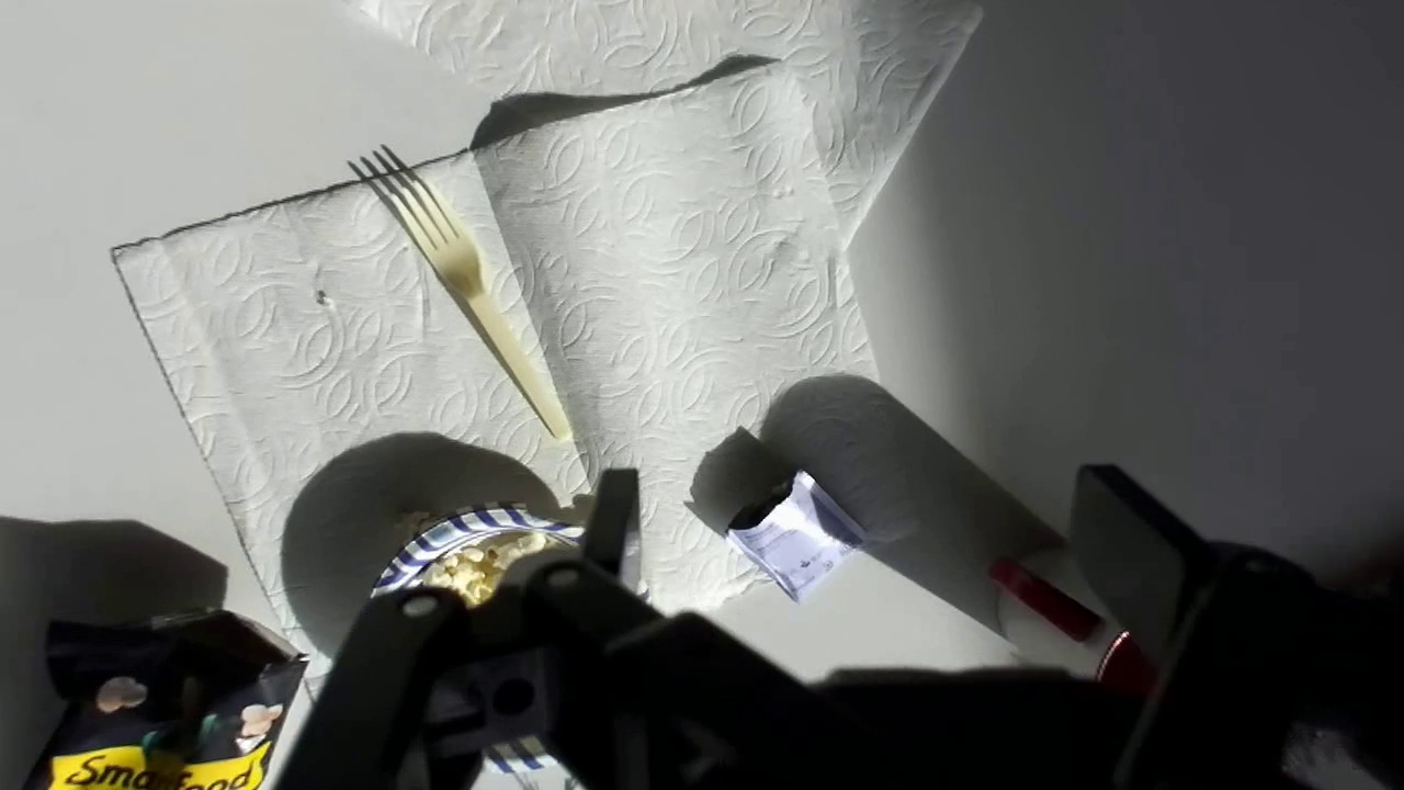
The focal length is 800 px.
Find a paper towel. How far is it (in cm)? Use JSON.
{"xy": [660, 210], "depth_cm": 43.0}
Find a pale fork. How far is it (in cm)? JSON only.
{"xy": [407, 193], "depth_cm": 40.9}
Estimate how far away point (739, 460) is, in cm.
46.2
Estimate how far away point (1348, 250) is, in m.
0.50
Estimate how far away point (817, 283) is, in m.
0.45
